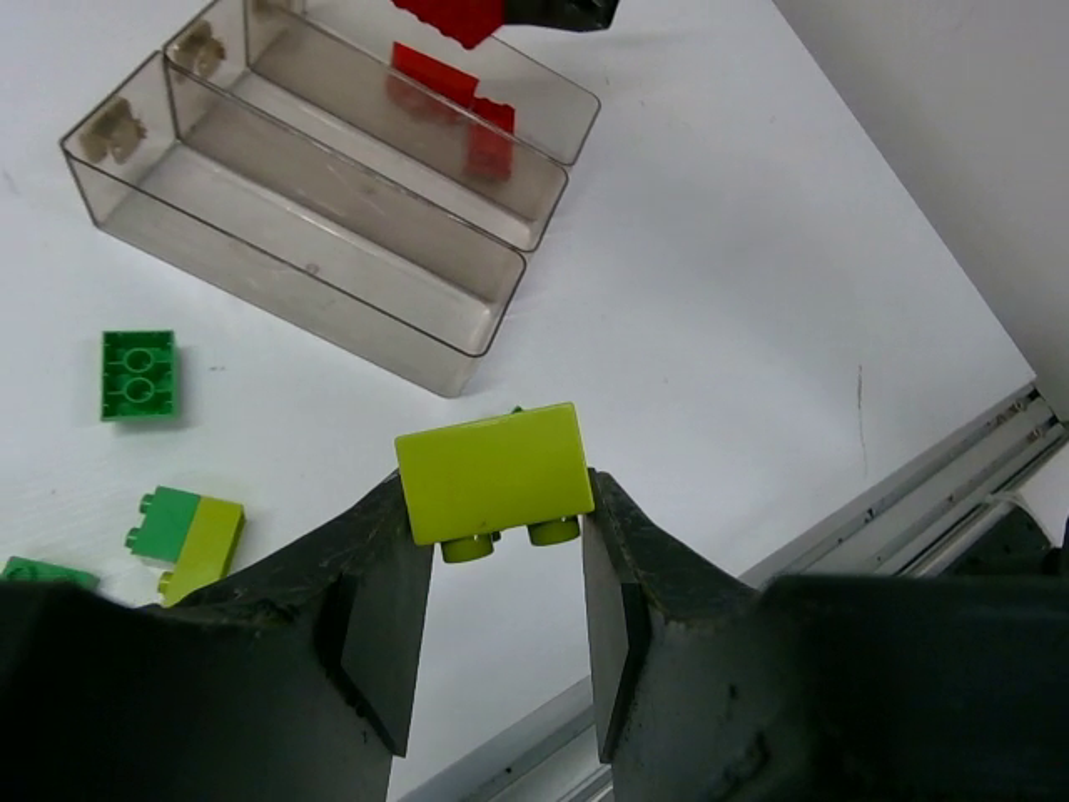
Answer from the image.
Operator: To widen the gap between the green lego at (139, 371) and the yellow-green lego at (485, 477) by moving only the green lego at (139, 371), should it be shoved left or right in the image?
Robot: left
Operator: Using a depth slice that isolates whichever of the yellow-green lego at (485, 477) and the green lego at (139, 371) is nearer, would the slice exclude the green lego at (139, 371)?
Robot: yes
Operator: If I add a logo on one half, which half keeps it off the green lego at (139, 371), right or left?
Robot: right
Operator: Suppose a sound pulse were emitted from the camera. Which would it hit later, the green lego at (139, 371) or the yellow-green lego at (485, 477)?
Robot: the green lego
